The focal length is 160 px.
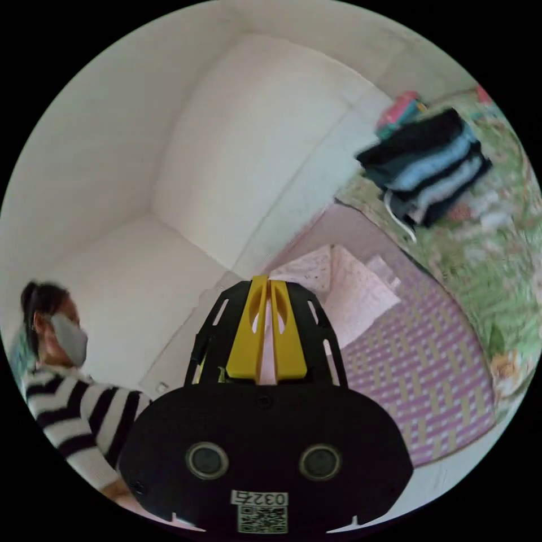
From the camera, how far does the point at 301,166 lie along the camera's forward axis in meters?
1.410

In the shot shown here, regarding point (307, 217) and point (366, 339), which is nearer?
point (366, 339)

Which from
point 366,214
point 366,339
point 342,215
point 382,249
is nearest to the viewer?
point 366,339

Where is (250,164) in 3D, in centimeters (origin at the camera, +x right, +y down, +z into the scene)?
(-22.8, -124.9, 148.7)

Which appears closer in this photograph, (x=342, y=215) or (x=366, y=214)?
(x=366, y=214)

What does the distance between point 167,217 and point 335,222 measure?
8.331 feet

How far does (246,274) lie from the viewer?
2533 millimetres

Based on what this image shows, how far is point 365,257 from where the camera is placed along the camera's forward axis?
640 millimetres

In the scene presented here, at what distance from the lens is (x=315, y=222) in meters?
1.689

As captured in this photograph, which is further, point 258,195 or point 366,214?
point 258,195

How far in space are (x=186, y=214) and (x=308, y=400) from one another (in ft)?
8.681

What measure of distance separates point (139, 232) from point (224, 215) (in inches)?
62.25

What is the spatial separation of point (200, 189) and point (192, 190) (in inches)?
5.66

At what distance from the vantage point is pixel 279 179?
60.10 inches

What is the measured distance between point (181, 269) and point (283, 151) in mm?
2046

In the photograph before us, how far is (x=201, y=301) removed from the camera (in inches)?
82.18

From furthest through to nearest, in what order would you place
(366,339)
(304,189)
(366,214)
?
(304,189) > (366,214) > (366,339)

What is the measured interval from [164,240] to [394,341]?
2934mm

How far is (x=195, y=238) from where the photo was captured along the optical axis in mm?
2347

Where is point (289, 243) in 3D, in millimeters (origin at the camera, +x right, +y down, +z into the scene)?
(228, -441, 1970)

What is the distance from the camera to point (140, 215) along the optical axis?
218.3cm

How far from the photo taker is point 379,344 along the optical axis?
352mm

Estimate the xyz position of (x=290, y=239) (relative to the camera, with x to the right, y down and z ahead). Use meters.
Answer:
(0.236, -0.500, 1.970)
